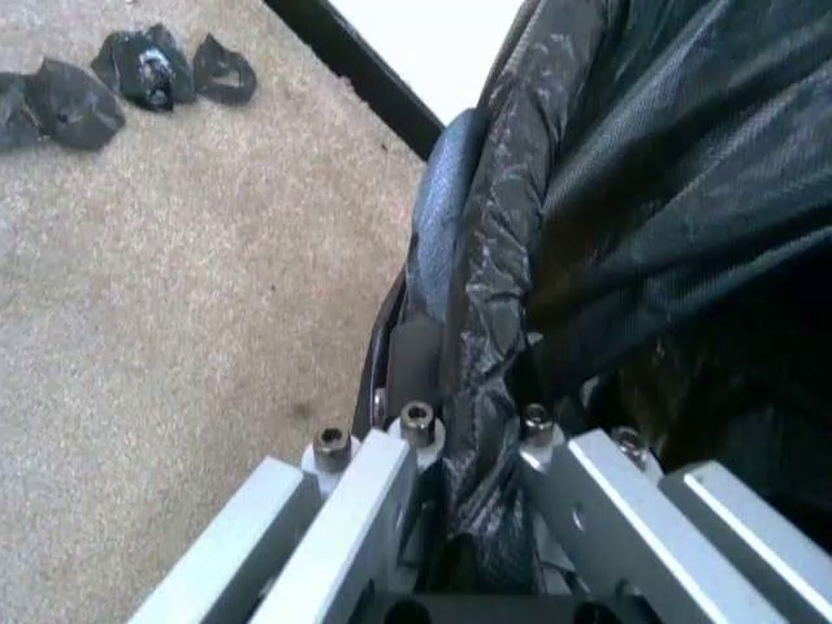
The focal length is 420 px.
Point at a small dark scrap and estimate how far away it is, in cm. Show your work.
Position in the image: (217, 64)
Edge pixels: (208, 97), (238, 53)
Span in pixels = √((238 − 208)² + (97 − 53)²) = 53 px
Real span ≈ 5.6 cm
Distance from the camera = focal length × real span / span in pixels = 420 × 5.6 / 53 = 44.4 cm
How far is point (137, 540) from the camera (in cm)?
28.9
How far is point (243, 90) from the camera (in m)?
0.45
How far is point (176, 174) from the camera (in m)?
0.38
